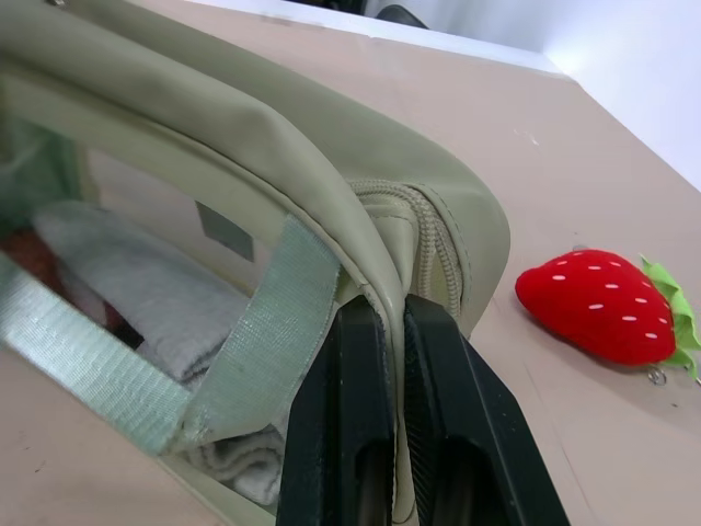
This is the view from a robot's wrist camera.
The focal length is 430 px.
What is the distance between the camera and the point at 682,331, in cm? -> 28.9 cm.
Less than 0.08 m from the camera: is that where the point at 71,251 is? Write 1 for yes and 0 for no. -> 0
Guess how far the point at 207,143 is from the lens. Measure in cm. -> 11.2 cm.
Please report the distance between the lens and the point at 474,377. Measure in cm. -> 6.8 cm.
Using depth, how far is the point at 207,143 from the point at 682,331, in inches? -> 12.9 in.
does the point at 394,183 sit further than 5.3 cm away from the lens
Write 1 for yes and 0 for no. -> 1
